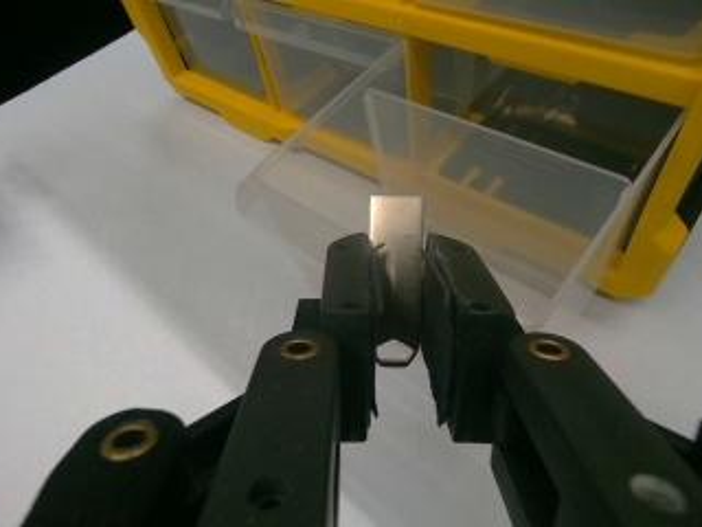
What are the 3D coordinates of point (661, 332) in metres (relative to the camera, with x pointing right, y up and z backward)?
(0.147, -0.033, -0.221)

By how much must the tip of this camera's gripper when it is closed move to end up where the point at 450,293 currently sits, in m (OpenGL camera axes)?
(0.007, 0.001, 0.028)

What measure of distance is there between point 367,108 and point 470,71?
0.054 m

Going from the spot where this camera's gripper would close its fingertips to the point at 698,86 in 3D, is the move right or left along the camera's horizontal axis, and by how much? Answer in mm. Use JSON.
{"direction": "right", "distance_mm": 98}

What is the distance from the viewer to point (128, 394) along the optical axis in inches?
9.72

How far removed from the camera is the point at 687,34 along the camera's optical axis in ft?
0.471

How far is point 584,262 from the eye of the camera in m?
0.133

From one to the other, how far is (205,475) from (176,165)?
33.1cm

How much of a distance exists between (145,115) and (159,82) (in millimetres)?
51

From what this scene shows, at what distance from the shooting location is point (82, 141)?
39.9 cm

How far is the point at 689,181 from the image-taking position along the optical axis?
168 millimetres

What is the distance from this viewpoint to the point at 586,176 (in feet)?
0.523

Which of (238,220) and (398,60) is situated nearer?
(398,60)

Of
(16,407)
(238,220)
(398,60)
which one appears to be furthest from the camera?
(238,220)

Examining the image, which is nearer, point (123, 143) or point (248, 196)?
point (248, 196)

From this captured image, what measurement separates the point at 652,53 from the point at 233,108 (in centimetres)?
28.1

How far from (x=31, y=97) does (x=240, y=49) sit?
0.269 metres

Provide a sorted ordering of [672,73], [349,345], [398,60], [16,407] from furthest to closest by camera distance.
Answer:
[16,407]
[398,60]
[672,73]
[349,345]

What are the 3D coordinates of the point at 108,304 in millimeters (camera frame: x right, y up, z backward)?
(-144, -24, -286)

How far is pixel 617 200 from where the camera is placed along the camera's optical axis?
0.518 feet

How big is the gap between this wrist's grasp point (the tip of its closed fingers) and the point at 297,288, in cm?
16.4

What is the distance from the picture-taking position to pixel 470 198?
211 millimetres

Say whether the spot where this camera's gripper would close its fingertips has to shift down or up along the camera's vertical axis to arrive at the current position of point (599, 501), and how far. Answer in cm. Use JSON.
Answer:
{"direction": "down", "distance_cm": 1.7}

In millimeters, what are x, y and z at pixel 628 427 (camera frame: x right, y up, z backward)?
(33, -19, -55)

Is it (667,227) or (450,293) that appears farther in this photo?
(667,227)

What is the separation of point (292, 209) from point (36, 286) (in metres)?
0.227

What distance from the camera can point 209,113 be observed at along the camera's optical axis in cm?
39.7
